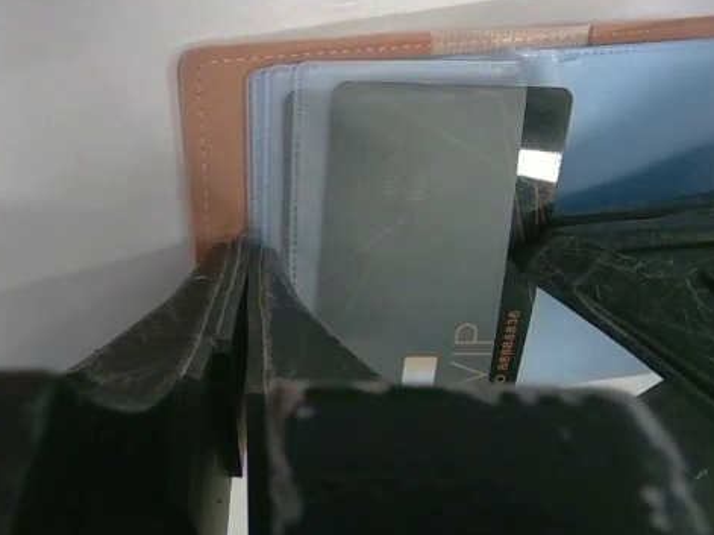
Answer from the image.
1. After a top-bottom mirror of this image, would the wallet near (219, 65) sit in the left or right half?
left
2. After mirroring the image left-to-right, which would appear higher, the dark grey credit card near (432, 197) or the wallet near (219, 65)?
the wallet
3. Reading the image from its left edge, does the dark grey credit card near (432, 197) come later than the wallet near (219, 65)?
yes
